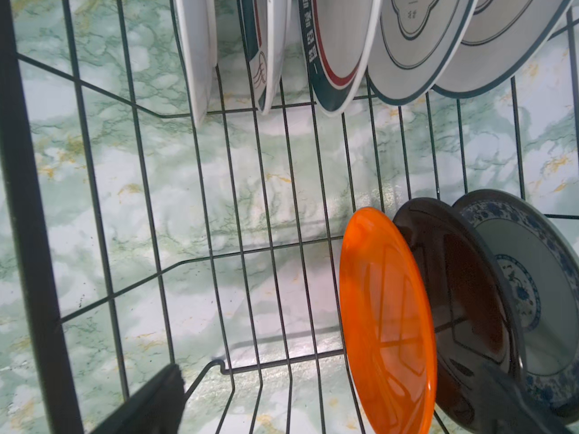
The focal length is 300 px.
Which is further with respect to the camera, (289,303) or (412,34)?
(289,303)

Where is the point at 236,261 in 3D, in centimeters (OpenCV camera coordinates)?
(-4.9, 3.9, 29.4)

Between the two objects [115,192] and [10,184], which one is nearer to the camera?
[10,184]

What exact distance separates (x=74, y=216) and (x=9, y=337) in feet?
0.383

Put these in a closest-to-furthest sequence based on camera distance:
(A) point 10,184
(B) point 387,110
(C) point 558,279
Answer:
1. (A) point 10,184
2. (C) point 558,279
3. (B) point 387,110

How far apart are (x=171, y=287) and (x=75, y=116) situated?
0.556 ft

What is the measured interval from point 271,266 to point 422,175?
17.0 cm

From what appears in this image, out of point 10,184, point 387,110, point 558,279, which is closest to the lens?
point 10,184

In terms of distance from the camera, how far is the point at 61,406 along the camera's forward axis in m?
0.147

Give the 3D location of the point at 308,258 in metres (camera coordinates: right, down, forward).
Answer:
(0.021, 0.038, 0.292)

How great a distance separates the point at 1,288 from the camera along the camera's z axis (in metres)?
0.301

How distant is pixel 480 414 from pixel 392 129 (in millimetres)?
245

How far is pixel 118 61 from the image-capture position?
0.291 metres

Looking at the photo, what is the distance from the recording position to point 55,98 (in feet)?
0.962

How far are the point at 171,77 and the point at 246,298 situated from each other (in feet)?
0.678

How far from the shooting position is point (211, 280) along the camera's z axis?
29.6cm

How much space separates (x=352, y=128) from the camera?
0.932 ft

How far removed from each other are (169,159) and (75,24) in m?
0.139

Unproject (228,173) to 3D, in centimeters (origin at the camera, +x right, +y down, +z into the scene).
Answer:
(-5.5, -3.9, 29.1)

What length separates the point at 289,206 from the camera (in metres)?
0.290

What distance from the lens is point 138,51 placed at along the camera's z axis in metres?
0.290

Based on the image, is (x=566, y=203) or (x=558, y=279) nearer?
(x=558, y=279)

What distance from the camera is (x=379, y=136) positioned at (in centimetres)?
28.4
